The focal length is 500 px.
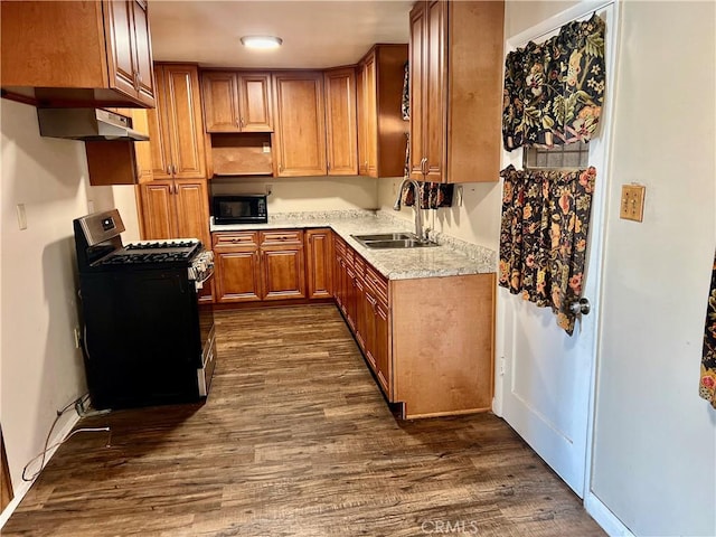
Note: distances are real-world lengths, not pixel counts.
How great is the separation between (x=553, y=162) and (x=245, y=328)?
3.20 meters

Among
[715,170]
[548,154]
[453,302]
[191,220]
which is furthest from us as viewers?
[191,220]

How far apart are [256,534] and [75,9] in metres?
2.23

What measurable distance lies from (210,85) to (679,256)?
440cm

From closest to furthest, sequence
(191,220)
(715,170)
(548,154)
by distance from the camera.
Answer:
1. (715,170)
2. (548,154)
3. (191,220)

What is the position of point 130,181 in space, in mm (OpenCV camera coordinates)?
(-1562, -595, 3404)

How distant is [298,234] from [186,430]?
8.51 feet

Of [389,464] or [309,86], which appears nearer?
[389,464]

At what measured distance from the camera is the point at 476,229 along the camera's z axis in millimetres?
3006

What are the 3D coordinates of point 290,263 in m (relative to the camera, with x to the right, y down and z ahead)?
(-0.69, -0.05, 5.09)

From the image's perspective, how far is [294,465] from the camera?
245 cm

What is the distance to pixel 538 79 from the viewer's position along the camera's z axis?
85.1 inches

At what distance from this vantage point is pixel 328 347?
406 centimetres

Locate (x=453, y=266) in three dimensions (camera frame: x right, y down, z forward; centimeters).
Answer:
(54, -1, 281)

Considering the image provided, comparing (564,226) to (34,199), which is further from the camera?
(34,199)

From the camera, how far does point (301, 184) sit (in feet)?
18.1

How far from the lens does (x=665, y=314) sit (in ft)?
5.30

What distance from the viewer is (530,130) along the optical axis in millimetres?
2260

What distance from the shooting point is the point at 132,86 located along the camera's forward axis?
2.42 meters

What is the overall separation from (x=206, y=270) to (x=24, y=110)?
1.30m

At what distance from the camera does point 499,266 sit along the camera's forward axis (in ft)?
8.61

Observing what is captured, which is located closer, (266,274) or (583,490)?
(583,490)

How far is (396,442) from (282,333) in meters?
2.03
